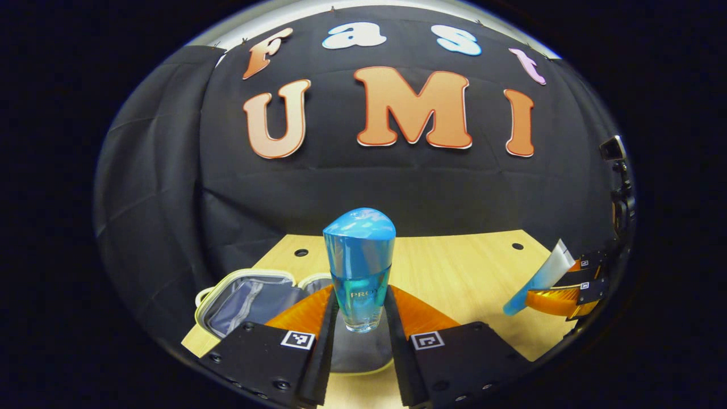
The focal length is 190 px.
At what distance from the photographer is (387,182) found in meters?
0.619

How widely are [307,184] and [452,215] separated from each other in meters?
0.579

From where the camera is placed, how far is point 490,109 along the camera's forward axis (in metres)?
0.424

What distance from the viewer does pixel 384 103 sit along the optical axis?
47.4 centimetres

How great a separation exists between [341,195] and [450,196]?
410mm

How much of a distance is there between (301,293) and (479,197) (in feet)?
2.309

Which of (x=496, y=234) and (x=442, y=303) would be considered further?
(x=496, y=234)

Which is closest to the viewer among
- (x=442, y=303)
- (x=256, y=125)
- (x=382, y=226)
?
(x=382, y=226)

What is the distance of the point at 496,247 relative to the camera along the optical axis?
0.562 meters

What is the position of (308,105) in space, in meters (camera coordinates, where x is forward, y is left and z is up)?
(0.497, 0.179, 0.388)

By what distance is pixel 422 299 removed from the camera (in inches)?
15.92

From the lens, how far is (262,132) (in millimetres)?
560

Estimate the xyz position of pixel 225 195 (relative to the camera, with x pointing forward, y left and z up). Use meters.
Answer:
(0.710, 0.678, 0.069)

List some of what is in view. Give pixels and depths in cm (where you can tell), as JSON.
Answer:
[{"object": "clear bottle", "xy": [359, 266]}, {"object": "tube", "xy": [539, 276]}, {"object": "open yellow case", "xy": [250, 295], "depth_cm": 37.3}]

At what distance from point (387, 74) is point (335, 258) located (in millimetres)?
606

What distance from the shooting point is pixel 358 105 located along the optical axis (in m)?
0.494

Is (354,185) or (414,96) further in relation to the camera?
(354,185)

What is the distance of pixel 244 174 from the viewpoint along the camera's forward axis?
25.67 inches
